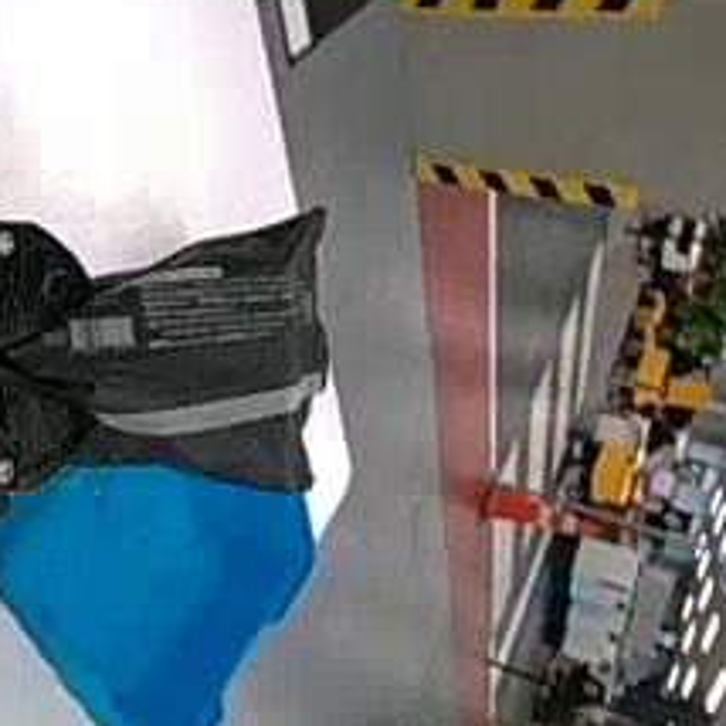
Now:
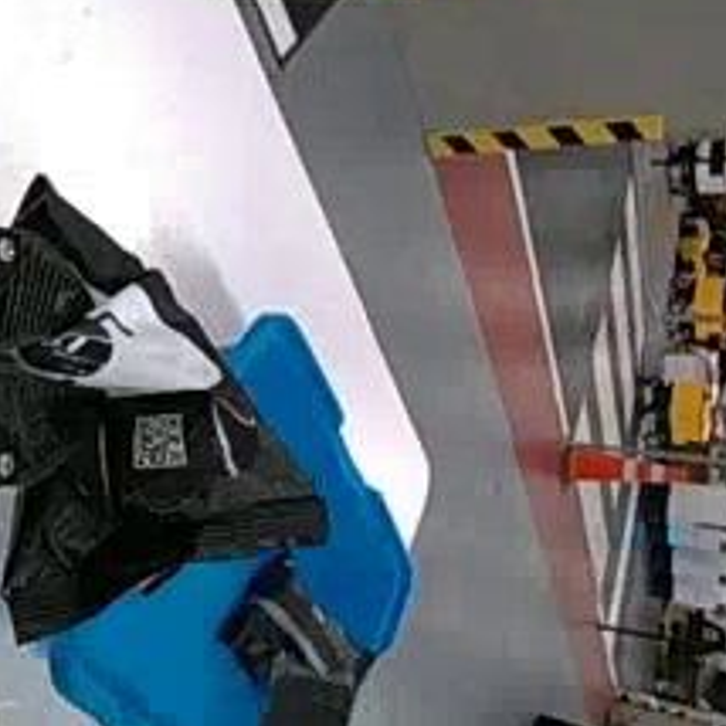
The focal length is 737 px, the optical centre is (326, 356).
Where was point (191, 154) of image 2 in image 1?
[189, 142]
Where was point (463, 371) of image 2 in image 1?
[406, 392]
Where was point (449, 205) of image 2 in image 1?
[424, 230]
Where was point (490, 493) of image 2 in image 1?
[408, 514]
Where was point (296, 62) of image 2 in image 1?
[307, 65]
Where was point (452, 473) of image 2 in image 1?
[374, 490]
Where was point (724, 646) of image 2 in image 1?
[601, 700]
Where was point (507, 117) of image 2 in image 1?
[494, 158]
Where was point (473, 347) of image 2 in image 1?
[420, 371]
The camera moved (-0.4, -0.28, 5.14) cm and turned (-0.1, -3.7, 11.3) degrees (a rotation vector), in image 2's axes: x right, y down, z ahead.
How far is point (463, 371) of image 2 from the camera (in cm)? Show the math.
In image 1: (406, 392)
Lens distortion: small
Without the rotation = (406, 392) rotated by (0.1, 3.7, -11.3) degrees = (460, 370)
Parallax in x = 460 - 463 = -3 px, too small to triangulate
Estimated depth ≈ 320.9 cm
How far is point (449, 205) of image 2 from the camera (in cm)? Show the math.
In image 1: (424, 230)
Lens distortion: small
Without the rotation = (424, 230) rotated by (0.1, 3.7, -11.3) degrees = (446, 206)
Parallax in x = 446 - 449 = -3 px, too small to triangulate
Estimated depth ≈ 293.9 cm
